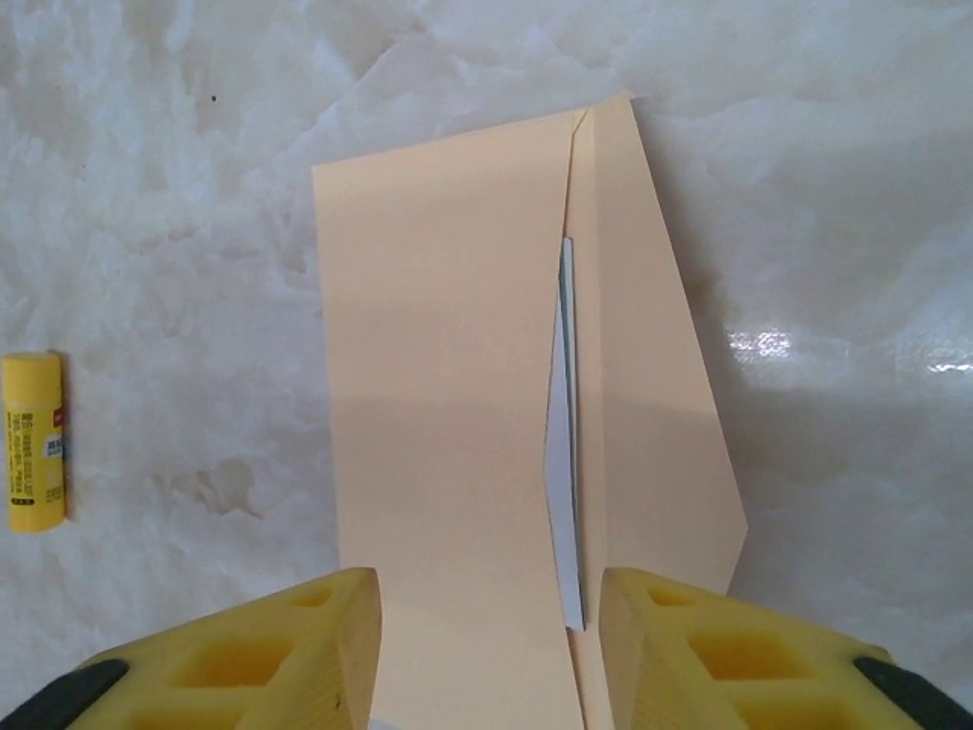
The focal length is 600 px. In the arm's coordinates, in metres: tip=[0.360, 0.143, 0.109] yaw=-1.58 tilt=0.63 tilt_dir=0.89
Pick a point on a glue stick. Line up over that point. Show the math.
Glue stick: at (34, 441)
Spot straight below the gripper: (651, 467)
Error right in the picture ~ -0.321 m
Error up in the picture ~ -0.018 m (measured parallel to the ground, though from here the point appears above the landing spot)
Picture right, in the arm's axes = (cos(yaw), sin(yaw)) = (cos(-1.58), sin(-1.58)) = (-0.009, -1.000)
Picture up, in the arm's axes = (-sin(yaw), cos(yaw)) = (1.000, -0.009)
Move = error right * picture right + error up * picture up = -0.321 * (-0.009, -1.000) + (-0.018) * (1.000, -0.009) = (-0.015, 0.321) m
Target = tip + move = (0.360, 0.143) + (-0.015, 0.321) = (0.345, 0.464) m
Length of the move = sqrt((-0.015)**2 + 0.321**2) = 0.321 m
Lined up before the move (within 0.02 m)? 0.321 >= 0.02, so no
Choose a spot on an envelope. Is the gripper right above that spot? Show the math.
Envelope: at (443, 382)
Spot straight below the gripper: (651, 467)
Error right in the picture ~ -0.072 m
Error up in the picture ~ 0.022 m
Picture right, in the arm's axes = (cos(yaw), sin(yaw)) = (cos(-1.58), sin(-1.58)) = (-0.009, -1.000)
Picture up, in the arm's axes = (-sin(yaw), cos(yaw)) = (1.000, -0.009)
Move = error right * picture right + error up * picture up = -0.072 * (-0.009, -1.000) + 0.022 * (1.000, -0.009) = (0.023, 0.072) m
Target = tip + move = (0.360, 0.143) + (0.023, 0.072) = (0.383, 0.215) m
Length of the move = sqrt(0.023**2 + 0.072**2) = 0.076 m
Lined up (within 0.02 m)? 0.076 >= 0.02, so no
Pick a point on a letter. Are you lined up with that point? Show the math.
Letter: at (563, 458)
Spot straight below the gripper: (651, 467)
Error right in the picture ~ -0.027 m
Error up in the picture ~ 0.000 m
Picture right, in the arm's axes = (cos(yaw), sin(yaw)) = (cos(-1.58), sin(-1.58)) = (-0.009, -1.000)
Picture up, in the arm's axes = (-sin(yaw), cos(yaw)) = (1.000, -0.009)
Move = error right * picture right + error up * picture up = -0.027 * (-0.009, -1.000) + 0.000 * (1.000, -0.009) = (0.000, 0.027) m
Target = tip + move = (0.360, 0.143) + (0.000, 0.027) = (0.360, 0.170) m
Length of the move = sqrt(0.000**2 + 0.027**2) = 0.027 m
Lined up (within 0.02 m)? 0.027 >= 0.02, so no
